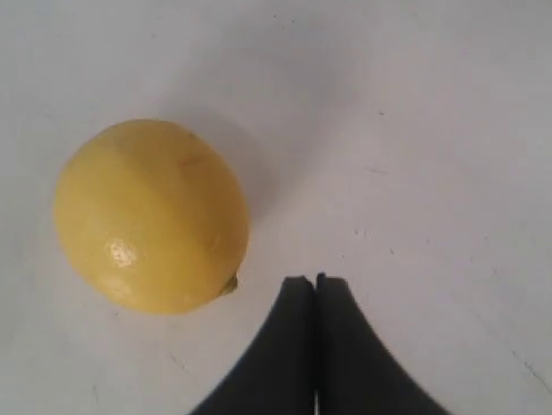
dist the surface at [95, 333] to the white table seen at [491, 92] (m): 0.192
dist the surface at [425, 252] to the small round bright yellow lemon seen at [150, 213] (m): 0.115
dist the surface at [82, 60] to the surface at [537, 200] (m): 0.203
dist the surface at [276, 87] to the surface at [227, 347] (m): 0.110
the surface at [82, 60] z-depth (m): 0.244
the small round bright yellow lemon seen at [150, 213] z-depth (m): 0.164
